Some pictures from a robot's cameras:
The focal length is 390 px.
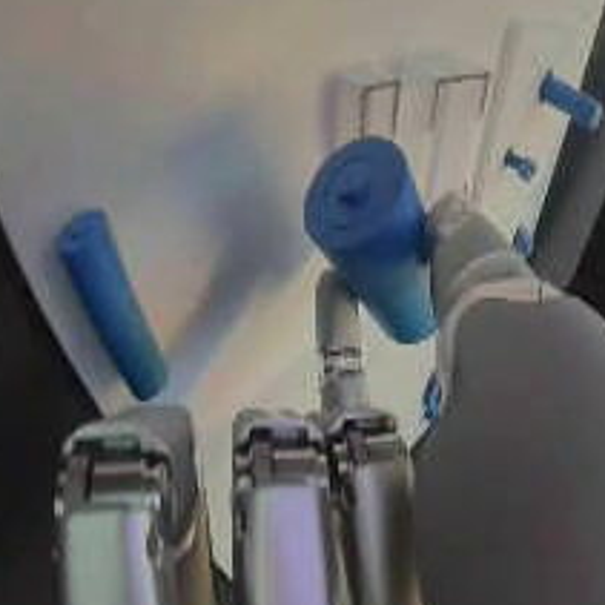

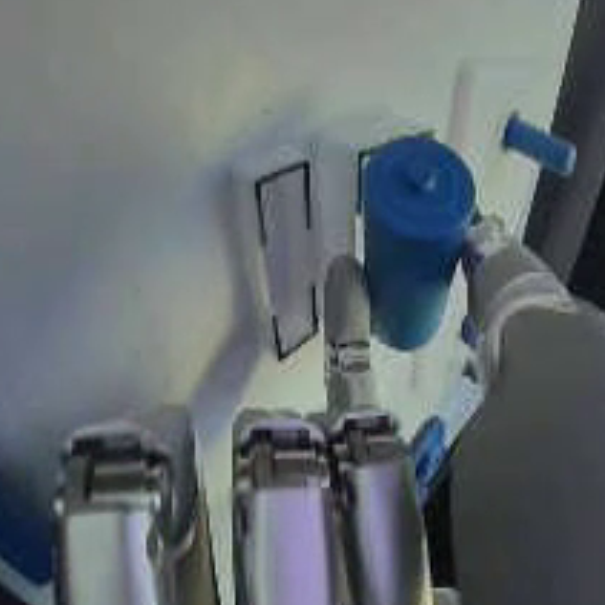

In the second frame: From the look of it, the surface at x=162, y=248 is 4.4 in from the camera.
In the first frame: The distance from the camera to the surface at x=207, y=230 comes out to 5.3 in.
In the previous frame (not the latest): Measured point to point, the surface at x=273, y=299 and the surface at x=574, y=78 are 11.2 in apart.
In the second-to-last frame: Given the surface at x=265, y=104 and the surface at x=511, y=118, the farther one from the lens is the surface at x=511, y=118.
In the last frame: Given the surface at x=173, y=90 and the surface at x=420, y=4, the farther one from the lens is the surface at x=420, y=4.
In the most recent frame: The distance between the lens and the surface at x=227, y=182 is 4.6 in.
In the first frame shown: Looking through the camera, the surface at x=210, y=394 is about 6.6 in away.
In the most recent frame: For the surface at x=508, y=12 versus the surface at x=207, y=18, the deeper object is the surface at x=508, y=12.
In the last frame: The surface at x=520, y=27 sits 7.1 in from the camera.
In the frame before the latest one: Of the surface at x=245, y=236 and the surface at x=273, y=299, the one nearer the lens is the surface at x=245, y=236.
